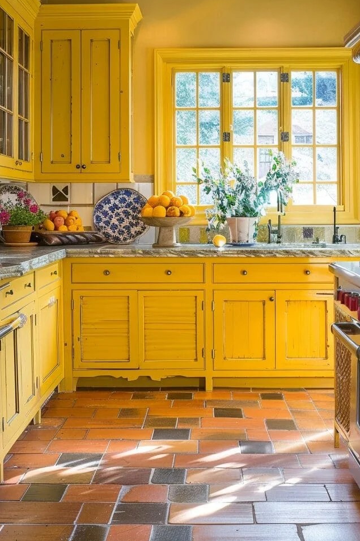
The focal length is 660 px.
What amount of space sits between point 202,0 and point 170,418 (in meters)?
3.18

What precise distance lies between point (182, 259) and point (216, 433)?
48.8 inches

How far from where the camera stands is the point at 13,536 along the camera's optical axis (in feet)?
8.07

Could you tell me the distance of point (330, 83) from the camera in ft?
16.8

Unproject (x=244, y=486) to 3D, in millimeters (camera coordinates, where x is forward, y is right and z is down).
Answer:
(2867, 277, 932)

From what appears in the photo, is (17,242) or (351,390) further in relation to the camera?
(17,242)

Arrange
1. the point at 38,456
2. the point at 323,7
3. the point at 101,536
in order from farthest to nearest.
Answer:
the point at 323,7 → the point at 38,456 → the point at 101,536

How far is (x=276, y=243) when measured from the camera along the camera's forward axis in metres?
4.95

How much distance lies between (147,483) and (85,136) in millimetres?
2759

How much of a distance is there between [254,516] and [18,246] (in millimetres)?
2522

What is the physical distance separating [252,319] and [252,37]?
2238 mm

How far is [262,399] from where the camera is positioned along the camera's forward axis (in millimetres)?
4214

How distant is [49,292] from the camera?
399cm

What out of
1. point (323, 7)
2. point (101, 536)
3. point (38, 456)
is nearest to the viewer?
point (101, 536)

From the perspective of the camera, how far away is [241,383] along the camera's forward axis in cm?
449

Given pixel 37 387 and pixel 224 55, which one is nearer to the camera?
pixel 37 387

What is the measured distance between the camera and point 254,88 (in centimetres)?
514

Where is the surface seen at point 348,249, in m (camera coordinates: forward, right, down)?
(4.33, 1.11, -0.14)

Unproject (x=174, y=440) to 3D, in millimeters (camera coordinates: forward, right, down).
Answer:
(3458, -29, 883)

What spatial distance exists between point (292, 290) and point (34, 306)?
5.59ft

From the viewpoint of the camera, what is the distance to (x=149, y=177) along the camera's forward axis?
203 inches

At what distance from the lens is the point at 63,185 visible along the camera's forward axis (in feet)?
17.0

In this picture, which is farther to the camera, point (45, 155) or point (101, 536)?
point (45, 155)
